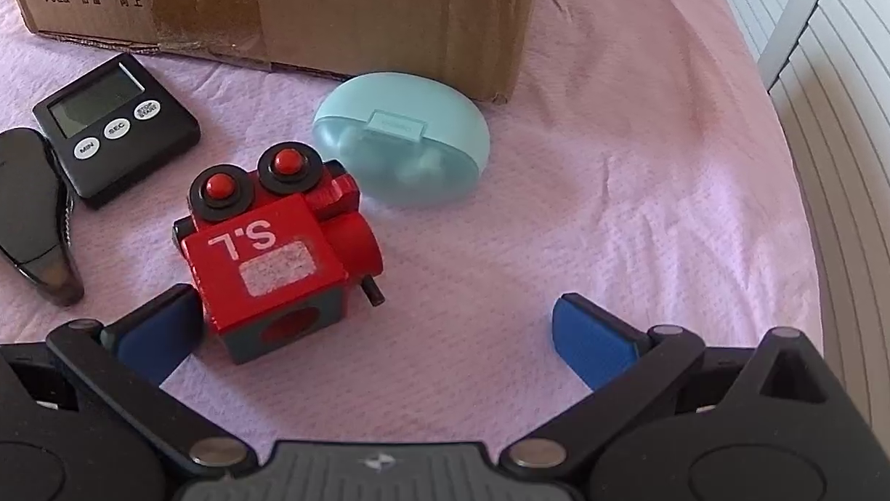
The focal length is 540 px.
Question: Depth to the black timer at pixel (112,126), please.
Answer: 18.7 cm

Question: Planning a pinch grasp on the pale blue case at pixel (411,139): how wide is it?
Answer: 5.8 cm

Question: Okay, the pink cloth at pixel (637,185) versus the red toy train at pixel (278,243): which one's closer to the camera?
Answer: the red toy train

